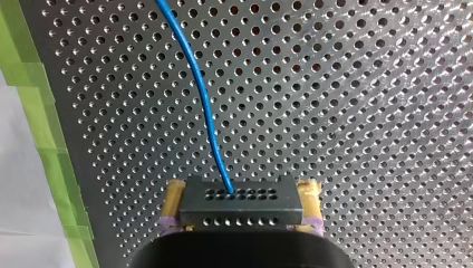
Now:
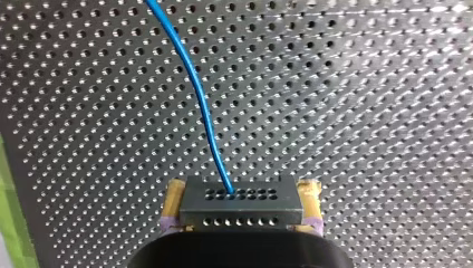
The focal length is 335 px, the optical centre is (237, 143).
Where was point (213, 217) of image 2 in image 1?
on the gripper
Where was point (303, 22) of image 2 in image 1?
out of view
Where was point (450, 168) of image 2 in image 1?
out of view
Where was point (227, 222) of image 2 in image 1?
moved
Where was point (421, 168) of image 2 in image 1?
out of view
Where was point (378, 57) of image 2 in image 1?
out of view
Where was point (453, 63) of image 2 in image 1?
out of view
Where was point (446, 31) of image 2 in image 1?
out of view
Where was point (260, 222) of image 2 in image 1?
moved
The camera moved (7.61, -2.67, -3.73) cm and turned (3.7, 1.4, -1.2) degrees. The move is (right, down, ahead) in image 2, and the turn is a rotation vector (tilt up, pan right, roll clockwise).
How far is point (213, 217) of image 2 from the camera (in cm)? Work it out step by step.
Same point in image 1: it moves with the camera, so can't triangulate
Depth by eye ≈ 11.1 cm
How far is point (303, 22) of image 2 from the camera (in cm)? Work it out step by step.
Same point in image 1: out of view, so can't triangulate
Depth by eye ≈ 33.9 cm
